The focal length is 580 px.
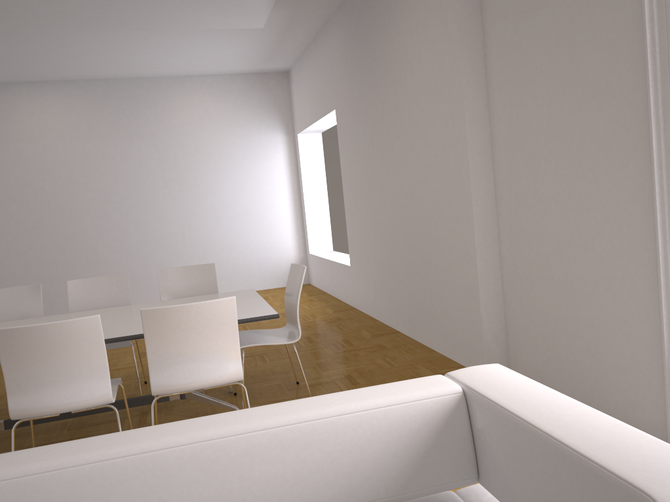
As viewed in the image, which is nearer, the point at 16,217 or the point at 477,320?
the point at 477,320

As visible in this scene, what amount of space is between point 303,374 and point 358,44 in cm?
361

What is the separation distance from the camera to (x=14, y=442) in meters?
2.85

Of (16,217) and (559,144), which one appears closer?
(559,144)

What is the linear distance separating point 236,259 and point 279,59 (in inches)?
126

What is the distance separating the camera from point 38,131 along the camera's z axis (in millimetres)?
8531

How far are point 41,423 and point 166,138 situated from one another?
18.8 feet

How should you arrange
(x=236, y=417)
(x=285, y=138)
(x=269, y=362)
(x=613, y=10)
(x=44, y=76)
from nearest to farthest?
(x=236, y=417) < (x=613, y=10) < (x=269, y=362) < (x=44, y=76) < (x=285, y=138)

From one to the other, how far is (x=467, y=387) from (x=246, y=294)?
301 cm

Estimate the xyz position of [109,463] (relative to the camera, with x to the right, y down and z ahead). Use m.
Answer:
(-0.51, 0.51, 1.31)

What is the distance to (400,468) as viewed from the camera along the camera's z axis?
4.77ft

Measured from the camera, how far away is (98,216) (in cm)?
880

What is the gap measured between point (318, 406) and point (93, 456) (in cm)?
53

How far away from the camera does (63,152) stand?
8.63 metres

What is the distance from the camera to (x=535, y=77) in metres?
3.50

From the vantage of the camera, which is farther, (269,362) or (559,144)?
(269,362)

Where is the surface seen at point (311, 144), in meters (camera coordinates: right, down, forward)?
(-0.38, -1.53, 9.38)

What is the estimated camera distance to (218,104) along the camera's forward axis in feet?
30.1

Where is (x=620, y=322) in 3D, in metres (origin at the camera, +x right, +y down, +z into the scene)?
(1.49, 0.44, 3.04)

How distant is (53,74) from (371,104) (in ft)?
16.5

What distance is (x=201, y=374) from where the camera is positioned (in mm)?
3013

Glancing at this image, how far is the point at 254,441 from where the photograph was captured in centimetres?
138

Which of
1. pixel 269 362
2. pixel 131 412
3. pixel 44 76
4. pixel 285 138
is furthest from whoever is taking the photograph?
pixel 285 138
